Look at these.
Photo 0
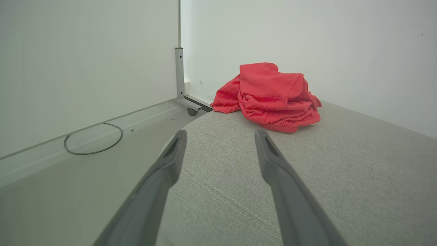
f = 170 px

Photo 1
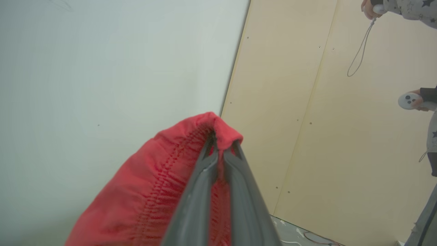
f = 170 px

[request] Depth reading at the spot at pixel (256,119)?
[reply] 1011 mm
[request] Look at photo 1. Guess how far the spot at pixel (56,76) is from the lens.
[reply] 403 mm
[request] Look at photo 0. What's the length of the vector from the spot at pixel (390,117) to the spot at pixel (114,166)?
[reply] 1079 mm
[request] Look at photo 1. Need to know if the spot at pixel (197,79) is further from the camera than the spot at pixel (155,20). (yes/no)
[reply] Yes
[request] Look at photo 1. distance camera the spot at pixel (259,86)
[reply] 982 mm
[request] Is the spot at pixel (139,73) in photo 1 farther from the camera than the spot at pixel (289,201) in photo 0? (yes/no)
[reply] Yes
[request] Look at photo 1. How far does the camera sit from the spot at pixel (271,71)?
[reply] 946 mm
